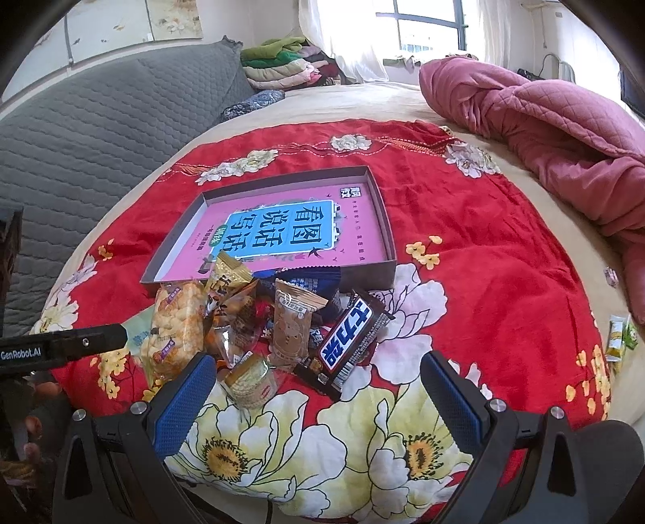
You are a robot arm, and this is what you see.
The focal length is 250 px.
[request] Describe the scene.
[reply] A gripper reaches over a bed where a red floral cloth is spread out. On the cloth are a shallow box with a purple and blue printed surface and a pile of wrapped snacks. A pink quilt, a stack of folded clothes and a bright window are in the background.
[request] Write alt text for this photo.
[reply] A two-jawed gripper faces a pile of wrapped snacks and a shallow box on a red floral cloth.
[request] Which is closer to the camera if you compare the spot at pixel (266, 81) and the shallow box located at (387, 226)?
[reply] the shallow box located at (387, 226)
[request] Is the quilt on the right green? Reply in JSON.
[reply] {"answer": "no"}
